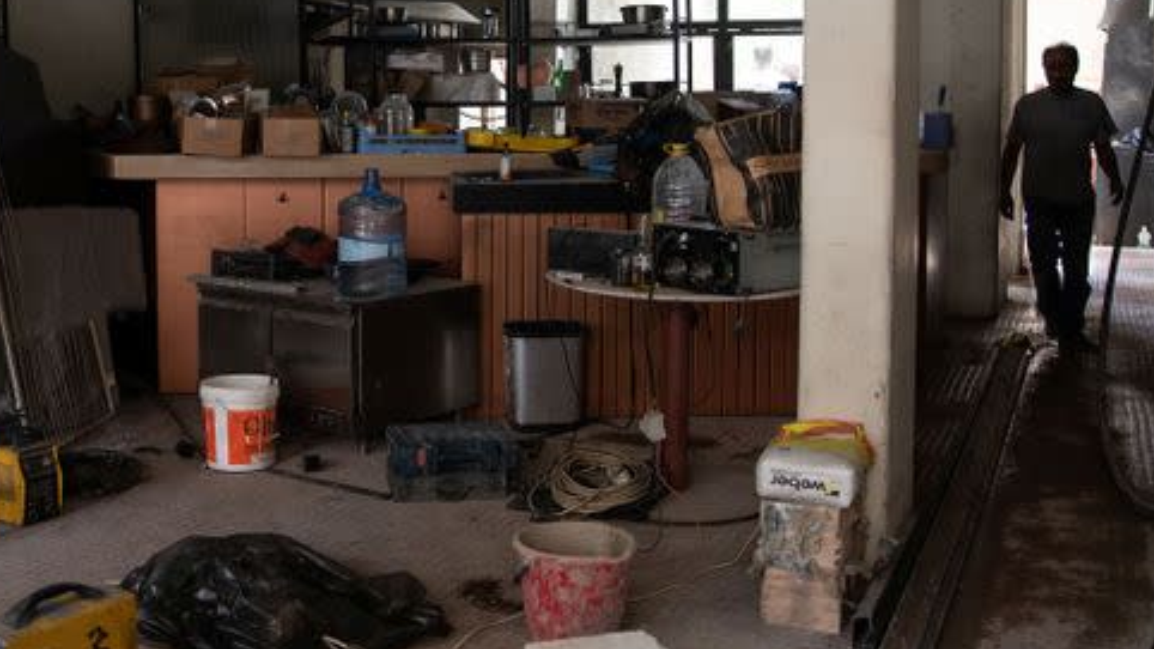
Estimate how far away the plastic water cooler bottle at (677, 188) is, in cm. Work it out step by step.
Edges: (680, 143), (680, 223)
Real size ~ 29.1 cm
Size in pixels = 223 - 143 = 80 px
Focal length ~ 1290 px
Depth = focal length * real size / size in pixels = 1290 * 29.1 / 80 = 469.2 cm
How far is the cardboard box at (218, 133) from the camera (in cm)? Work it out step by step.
Edges: (179, 134), (246, 138)
Real size ~ 30.6 cm
Size in pixels = sqrt((246 - 179)**2 + (138 - 134)**2) = 67 px
Depth = focal length * real size / size in pixels = 1290 * 30.6 / 67 = 589.2 cm
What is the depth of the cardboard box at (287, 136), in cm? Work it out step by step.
Edges: (259, 133), (323, 133)
Real size ~ 28.2 cm
Size in pixels = 323 - 259 = 64 px
Depth = focal length * real size / size in pixels = 1290 * 28.2 / 64 = 568.4 cm
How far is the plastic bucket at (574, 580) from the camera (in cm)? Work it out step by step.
Edges: (513, 549), (636, 549)
Real size ~ 29.6 cm
Size in pixels = 636 - 513 = 123 px
Depth = focal length * real size / size in pixels = 1290 * 29.6 / 123 = 310.4 cm
